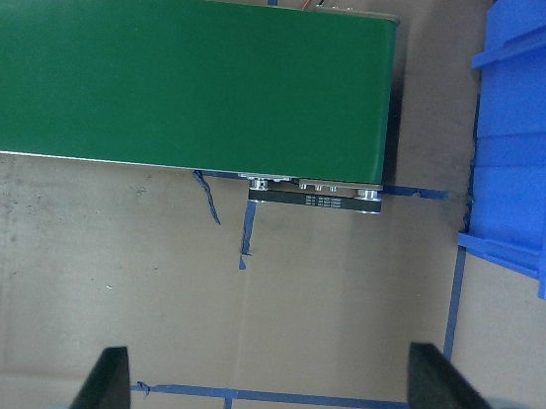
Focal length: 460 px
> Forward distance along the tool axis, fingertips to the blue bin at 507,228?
27.1 centimeters
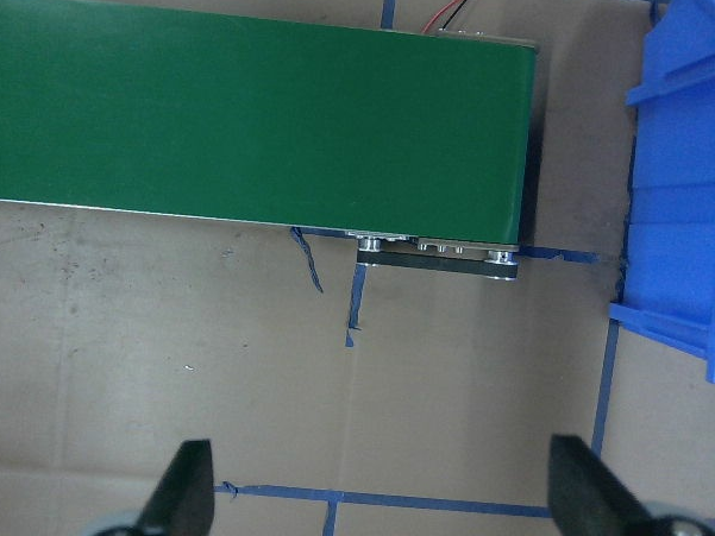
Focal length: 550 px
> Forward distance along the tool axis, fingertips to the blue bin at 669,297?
27.1 centimeters
